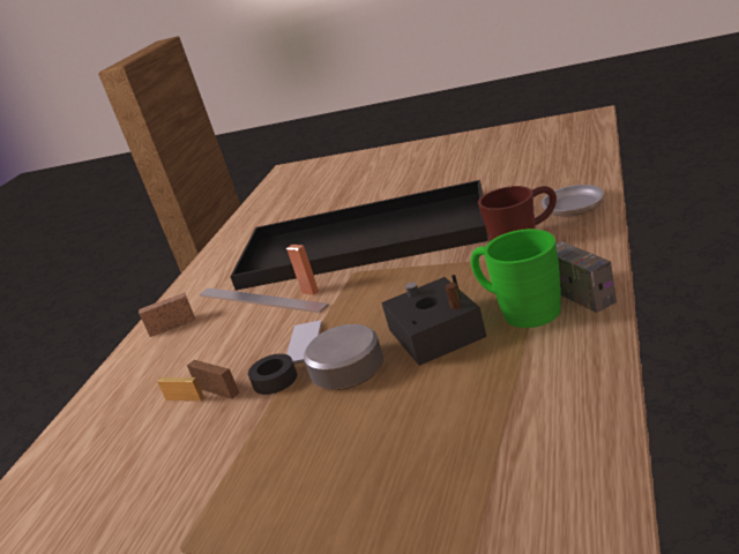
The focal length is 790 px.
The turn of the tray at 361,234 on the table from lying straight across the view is 5 deg.
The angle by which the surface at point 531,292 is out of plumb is 4 deg.
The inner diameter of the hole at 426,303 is 3 centimeters.
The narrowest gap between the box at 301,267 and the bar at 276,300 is 2 centimeters.
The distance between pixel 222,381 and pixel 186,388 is 5 centimeters.
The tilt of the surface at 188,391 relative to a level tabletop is 90 deg.
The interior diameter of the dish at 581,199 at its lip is 8 centimeters.
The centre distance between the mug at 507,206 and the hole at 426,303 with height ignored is 21 centimeters.
